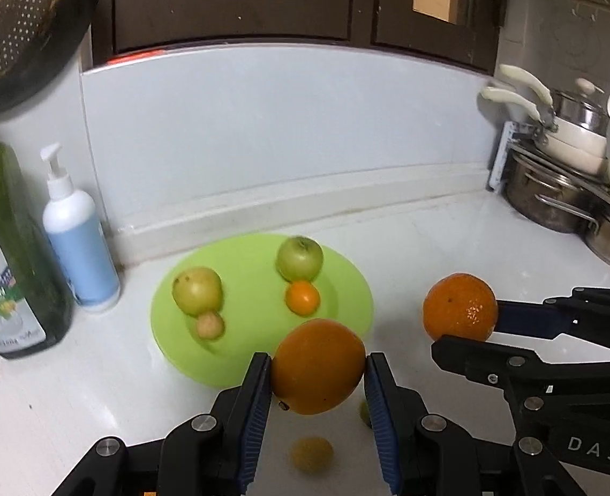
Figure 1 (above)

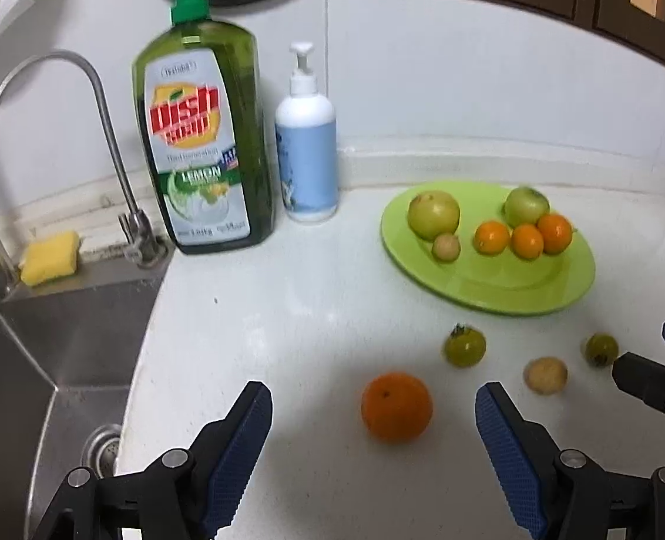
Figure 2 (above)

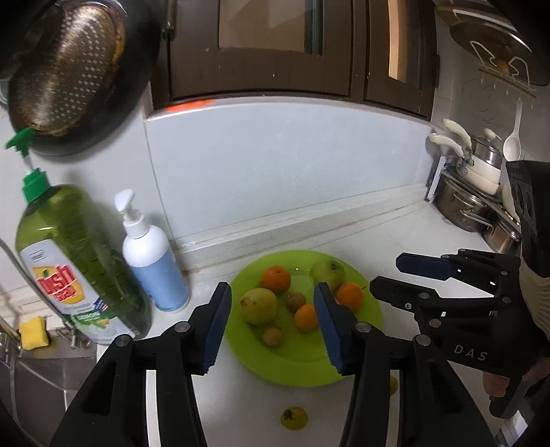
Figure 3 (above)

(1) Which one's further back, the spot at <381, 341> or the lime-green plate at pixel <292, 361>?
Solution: Between the spot at <381, 341> and the lime-green plate at pixel <292, 361>, the object deeper in the scene is the lime-green plate at pixel <292, 361>.
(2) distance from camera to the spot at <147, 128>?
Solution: The camera sees the spot at <147, 128> at a depth of 0.199 metres.
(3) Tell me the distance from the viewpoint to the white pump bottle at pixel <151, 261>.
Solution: Looking through the camera, the white pump bottle at pixel <151, 261> is about 0.203 metres away.
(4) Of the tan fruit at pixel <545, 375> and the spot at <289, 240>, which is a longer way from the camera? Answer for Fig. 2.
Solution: Comparing how far the tan fruit at pixel <545, 375> and the spot at <289, 240> are from the camera, the farther is the spot at <289, 240>.
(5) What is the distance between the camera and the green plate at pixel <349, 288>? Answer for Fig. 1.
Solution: From the lens, the green plate at pixel <349, 288> is about 0.338 metres away.
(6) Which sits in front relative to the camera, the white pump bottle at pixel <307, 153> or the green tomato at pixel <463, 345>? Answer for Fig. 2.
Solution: Between the white pump bottle at pixel <307, 153> and the green tomato at pixel <463, 345>, the one more in the foreground is the green tomato.
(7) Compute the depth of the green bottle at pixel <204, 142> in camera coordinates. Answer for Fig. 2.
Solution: The image puts the green bottle at pixel <204, 142> at a depth of 0.276 metres.
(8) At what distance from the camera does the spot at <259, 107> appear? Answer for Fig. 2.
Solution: Seen from the camera, the spot at <259, 107> lies at a depth of 0.298 metres.
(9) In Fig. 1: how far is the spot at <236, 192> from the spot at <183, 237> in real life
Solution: The distance of the spot at <183, 237> from the spot at <236, 192> is about 0.090 metres.
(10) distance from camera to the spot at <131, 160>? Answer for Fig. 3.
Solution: The spot at <131, 160> is at a depth of 0.211 metres.
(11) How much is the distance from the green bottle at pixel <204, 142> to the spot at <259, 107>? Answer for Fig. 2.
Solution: The 3D distance between the green bottle at pixel <204, 142> and the spot at <259, 107> comes to 0.061 metres.
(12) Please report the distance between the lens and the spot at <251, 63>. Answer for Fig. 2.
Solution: From the look of it, the spot at <251, 63> is 0.265 metres from the camera.
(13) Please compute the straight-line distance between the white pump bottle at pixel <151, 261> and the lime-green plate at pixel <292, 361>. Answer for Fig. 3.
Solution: The white pump bottle at pixel <151, 261> and the lime-green plate at pixel <292, 361> are 0.198 metres apart.
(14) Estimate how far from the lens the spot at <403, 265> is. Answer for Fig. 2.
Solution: Seen from the camera, the spot at <403, 265> lies at a depth of 0.293 metres.
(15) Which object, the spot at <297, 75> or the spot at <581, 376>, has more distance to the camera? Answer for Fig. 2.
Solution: Between the spot at <297, 75> and the spot at <581, 376>, the greater distance from the camera belongs to the spot at <297, 75>.
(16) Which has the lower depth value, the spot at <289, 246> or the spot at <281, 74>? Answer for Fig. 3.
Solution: For the spot at <289, 246> versus the spot at <281, 74>, closer to the camera is the spot at <281, 74>.
